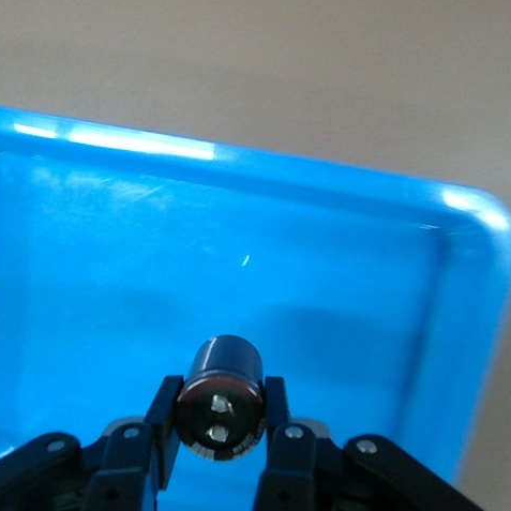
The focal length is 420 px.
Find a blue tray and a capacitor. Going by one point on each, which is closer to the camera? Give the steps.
Blue tray: pixel (85, 251), depth ~ 26.3 cm
Capacitor: pixel (220, 404), depth ~ 14.1 cm
Depths: 14.1 < 26.3
Closer to the camera: capacitor
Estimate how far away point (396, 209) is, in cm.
23.1
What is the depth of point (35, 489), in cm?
9.8
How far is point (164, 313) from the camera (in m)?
0.266
